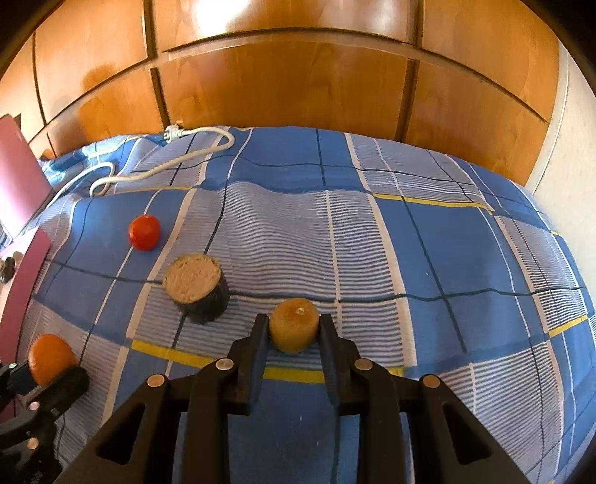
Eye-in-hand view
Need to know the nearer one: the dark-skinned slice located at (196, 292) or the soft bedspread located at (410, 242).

the dark-skinned slice

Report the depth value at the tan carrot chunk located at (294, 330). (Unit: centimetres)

10.3cm

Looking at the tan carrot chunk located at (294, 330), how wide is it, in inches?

0.9in

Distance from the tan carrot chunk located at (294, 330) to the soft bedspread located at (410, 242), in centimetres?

11.7cm

